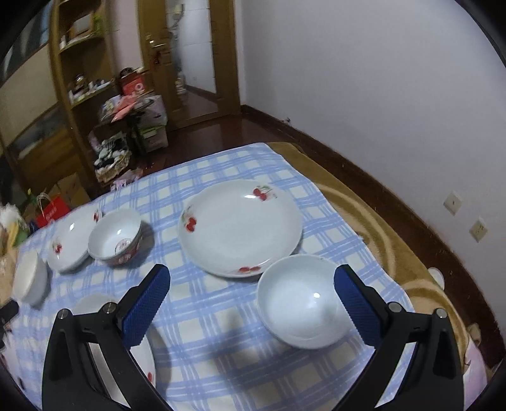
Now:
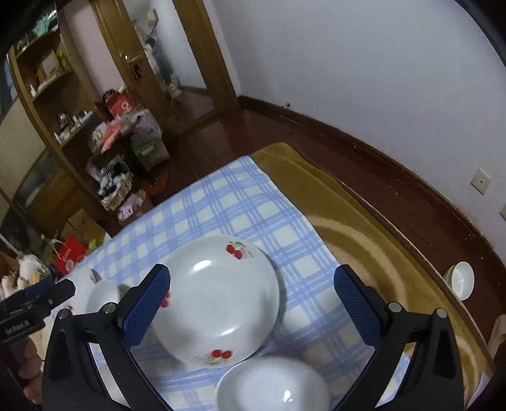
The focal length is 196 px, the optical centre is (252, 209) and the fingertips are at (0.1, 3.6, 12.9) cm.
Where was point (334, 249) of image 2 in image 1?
[335, 206]
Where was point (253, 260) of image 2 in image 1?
[278, 200]
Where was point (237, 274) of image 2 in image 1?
[261, 211]
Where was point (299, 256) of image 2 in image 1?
[309, 205]
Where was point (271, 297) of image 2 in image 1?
[293, 226]
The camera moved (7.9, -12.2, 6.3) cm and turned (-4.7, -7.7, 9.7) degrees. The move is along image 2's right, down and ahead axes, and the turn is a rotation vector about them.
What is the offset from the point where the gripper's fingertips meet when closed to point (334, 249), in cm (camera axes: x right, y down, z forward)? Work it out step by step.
Match in image 1: (335, 206)
Lens distortion: too large to triangulate
Depth by eye ≈ 25.7 cm
Right of the camera ≈ 11.7 cm
Down from the camera ≈ 5.7 cm
From the fingertips = (right, down, depth) - fingertips = (11.7, 5.7, 25.7) - (0.1, 3.6, 12.9) = (11.6, 2.1, 12.8) cm
Between the fingers? no
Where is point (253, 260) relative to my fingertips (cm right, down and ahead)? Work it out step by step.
Match in image 1: (278, 200)
Lens distortion: small
Corrected for the turn = (278, 200) rotated by (4.7, 7.7, -9.7) degrees = (302, 177)
Shift in y = 177 - 260 = -83 px
Pixels from centre = 177 - 209 = -32 px
Depth = (focal length · move down - pixels from centre · move ahead) / shift = (196 · (-12.2) - (-32) · 6.3) / (-83) = (-2391.2 - (-201.6)) / (-83) = -2189.6 / (-83) = 26.4 cm
Right of the camera = (x - centre x) · depth / focal length = (253 - 252) · 26.4 / 196 = 0.1 cm
Down from the camera = (y - centre y) · depth / focal length = (260 - 209) · 26.4 / 196 = 6.9 cm
From the fingertips = (right, down, depth) - fingertips = (0.1, 6.9, 26.4) - (0.1, 3.6, 12.9) = (0.0, 3.3, 13.5) cm
Between the fingers? no
